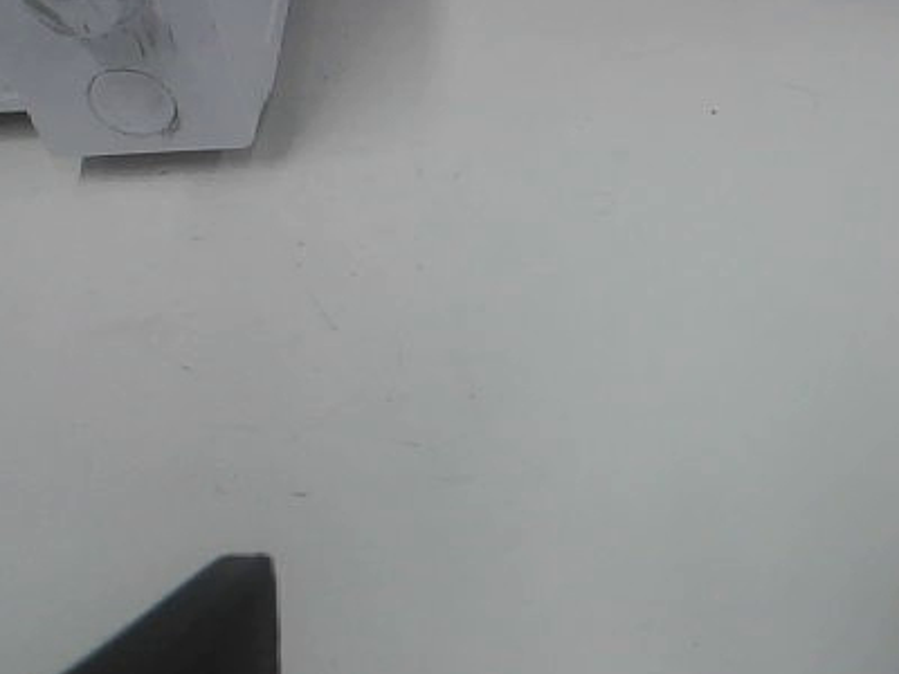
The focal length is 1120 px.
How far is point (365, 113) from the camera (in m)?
0.558
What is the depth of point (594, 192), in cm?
51.9
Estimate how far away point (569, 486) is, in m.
0.414
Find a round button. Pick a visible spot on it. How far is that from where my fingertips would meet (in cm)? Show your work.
Where the fingertips would meet: pixel (593, 631), depth ≈ 12.0 cm
Round button: pixel (131, 102), depth ≈ 49.1 cm
Forward = object depth - fingertip depth = 49.1 - 12.0 = 37.1 cm
Right of the fingertips ≈ -20.0 cm
Down from the fingertips ≈ -13.5 cm
Distance = √(forward² + right² + down²) = √(37.1² + (-20.0)² + (-13.5)²) = 44.3 cm
